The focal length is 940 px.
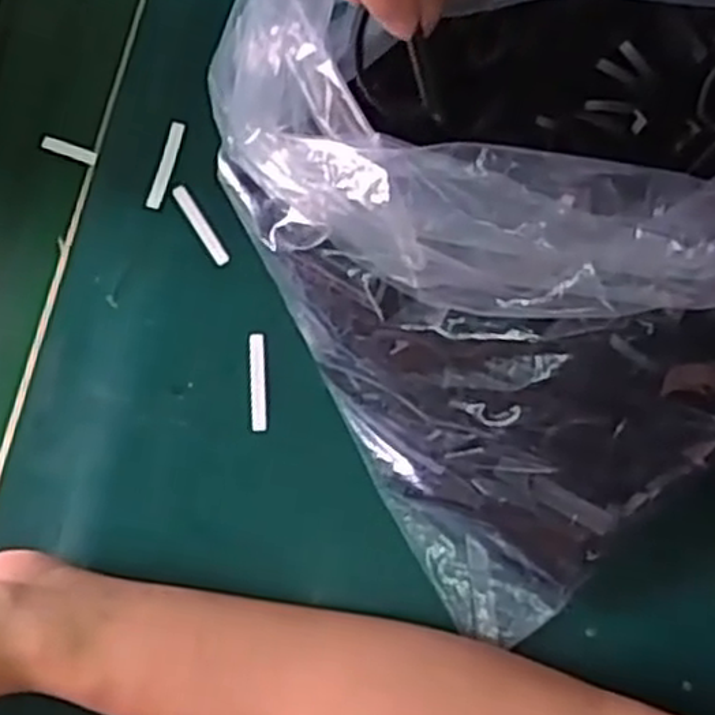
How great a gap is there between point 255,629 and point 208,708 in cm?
3.5

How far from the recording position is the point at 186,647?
35.9 cm

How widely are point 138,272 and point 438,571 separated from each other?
19.9cm

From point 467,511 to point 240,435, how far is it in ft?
0.359

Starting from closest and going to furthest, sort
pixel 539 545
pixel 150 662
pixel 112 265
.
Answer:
pixel 150 662, pixel 539 545, pixel 112 265

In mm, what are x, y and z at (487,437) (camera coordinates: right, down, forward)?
(52, 32, 375)

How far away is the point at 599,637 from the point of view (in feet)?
1.365

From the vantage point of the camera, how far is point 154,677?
0.351 m

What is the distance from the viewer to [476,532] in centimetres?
40.5

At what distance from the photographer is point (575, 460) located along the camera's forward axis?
380mm

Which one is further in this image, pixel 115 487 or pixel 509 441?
pixel 115 487

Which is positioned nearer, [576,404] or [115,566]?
[576,404]

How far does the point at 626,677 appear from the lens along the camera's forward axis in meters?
0.415

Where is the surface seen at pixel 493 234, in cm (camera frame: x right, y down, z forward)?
(4.4, -4.0, 30.2)

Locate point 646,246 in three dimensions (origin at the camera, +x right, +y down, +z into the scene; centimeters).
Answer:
(9.2, -3.5, 30.1)

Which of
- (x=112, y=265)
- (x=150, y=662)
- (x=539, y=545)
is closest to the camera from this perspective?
(x=150, y=662)

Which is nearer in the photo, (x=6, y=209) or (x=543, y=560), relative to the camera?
(x=543, y=560)

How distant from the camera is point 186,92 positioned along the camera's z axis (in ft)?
1.527

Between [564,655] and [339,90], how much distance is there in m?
0.261

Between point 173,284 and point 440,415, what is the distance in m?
0.153

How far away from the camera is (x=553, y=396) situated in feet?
1.199

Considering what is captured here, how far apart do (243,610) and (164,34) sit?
0.282 m

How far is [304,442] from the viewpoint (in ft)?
1.414
